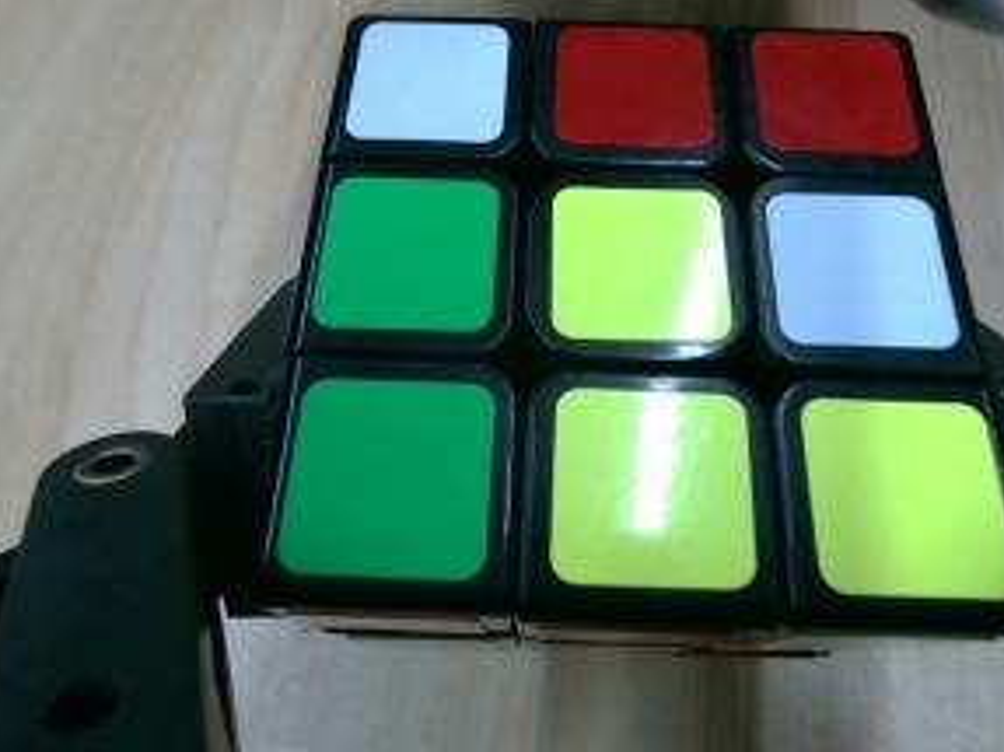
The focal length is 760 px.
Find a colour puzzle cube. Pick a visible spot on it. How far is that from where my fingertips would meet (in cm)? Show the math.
Where the fingertips would meet: at (613, 346), depth ≈ 11.2 cm
Colour puzzle cube: at (634, 424), depth ≈ 7.1 cm
Ahead = object depth − fingertip depth = 7.1 − 11.2 = -4.1 cm
Right of the fingertips ≈ -0.2 cm
Down from the fingertips ≈ 0.7 cm
Distance = √(ahead² + right² + down²) = √((-4.1)² + (-0.2)² + 0.7²) = 4.2 cm
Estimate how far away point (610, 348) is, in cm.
7.5
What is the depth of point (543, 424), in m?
0.07
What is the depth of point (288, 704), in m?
0.13
